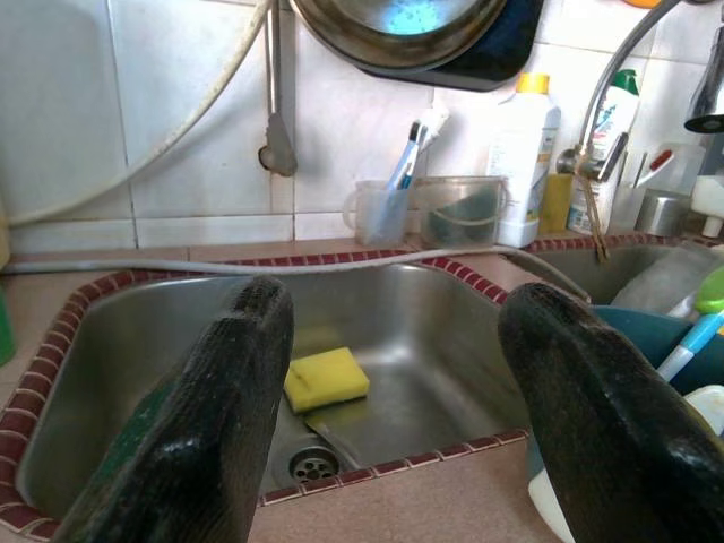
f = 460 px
Which one is farther, camera-wise: the yellow sponge at 326,379 or the surface at 604,475? Answer: yellow sponge at 326,379
Which one is less deep in the scene, the surface at 436,381 or the surface at 580,447? Answer: surface at 580,447
I need to know which is nearer the camera, the surface at 404,438 or the surface at 436,519. Answer: surface at 436,519
Say how far the surface at 436,519 is from the yellow sponge at 326,379. [cm] Digits only. Answer: 33.7
